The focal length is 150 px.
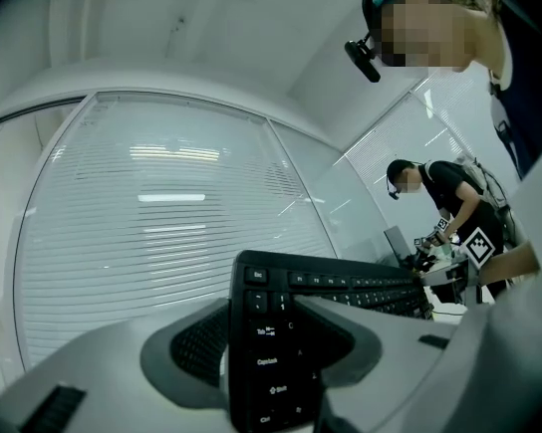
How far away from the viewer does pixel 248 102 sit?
1.135 metres

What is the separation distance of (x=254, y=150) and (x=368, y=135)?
1.594 m

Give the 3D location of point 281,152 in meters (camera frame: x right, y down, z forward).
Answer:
(0.074, -0.434, 0.984)

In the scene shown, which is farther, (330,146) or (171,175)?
(330,146)

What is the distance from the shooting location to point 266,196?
2.269 feet

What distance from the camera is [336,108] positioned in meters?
1.813

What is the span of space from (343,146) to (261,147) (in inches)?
59.00

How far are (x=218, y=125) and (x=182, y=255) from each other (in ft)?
2.584

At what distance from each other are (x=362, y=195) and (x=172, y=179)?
159.6 centimetres

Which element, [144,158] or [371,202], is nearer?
[144,158]

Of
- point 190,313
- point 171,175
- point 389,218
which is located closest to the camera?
point 190,313

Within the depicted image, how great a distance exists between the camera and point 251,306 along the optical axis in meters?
0.095

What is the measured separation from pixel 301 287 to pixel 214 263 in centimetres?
37.8

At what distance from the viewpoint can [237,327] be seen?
0.086 metres

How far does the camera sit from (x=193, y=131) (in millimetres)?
665

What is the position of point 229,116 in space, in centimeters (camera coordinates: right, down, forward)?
(-27.8, -70.6, 93.0)

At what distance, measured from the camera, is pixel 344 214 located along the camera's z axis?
98.9 centimetres

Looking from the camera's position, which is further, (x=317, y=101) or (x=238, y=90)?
(x=317, y=101)

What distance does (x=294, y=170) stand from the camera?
924 mm

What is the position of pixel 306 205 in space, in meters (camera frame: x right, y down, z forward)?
(0.194, -0.061, 0.815)

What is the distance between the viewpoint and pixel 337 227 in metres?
0.857

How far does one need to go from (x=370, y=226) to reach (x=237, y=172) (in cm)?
115.5

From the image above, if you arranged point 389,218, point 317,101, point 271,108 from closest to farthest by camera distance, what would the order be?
1. point 271,108
2. point 389,218
3. point 317,101
